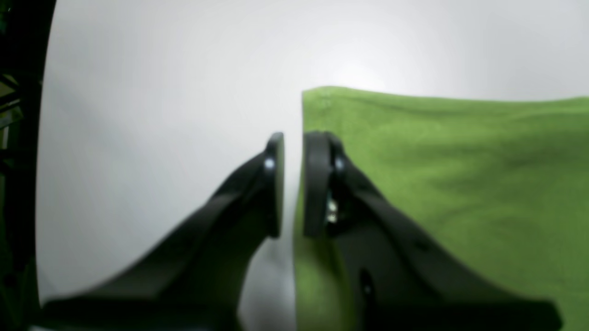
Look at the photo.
How far from the camera would you say the spot at pixel (333, 113) is? Answer: Maybe 0.158 m.
Looking at this photo, what's the depth of the point at (459, 184)? Answer: Approximately 0.139 m.
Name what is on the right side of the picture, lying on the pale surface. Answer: A green cloth
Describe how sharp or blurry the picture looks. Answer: The picture is soft and somewhat blurry.
Check whether the spot at pixel (396, 193) lies at a greater depth than the spot at pixel (116, 203). Return a boolean. Answer: false
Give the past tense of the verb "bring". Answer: Brought
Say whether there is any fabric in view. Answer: Yes, there is.
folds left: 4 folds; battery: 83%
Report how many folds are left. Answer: 4 folds
